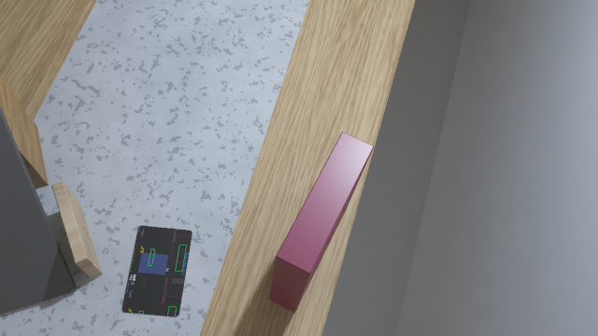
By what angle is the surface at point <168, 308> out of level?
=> 0°
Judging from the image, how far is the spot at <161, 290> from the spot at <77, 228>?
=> 10.0 cm
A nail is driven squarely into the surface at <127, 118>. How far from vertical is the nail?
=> 0°
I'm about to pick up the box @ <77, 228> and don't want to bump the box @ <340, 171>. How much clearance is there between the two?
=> 16.2 cm
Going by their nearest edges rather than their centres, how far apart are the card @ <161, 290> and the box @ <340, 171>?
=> 8.3 cm
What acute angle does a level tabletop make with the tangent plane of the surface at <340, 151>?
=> 0°
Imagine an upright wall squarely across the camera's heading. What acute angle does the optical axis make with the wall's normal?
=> 66°
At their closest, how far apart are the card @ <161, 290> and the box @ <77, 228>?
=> 2.4 cm
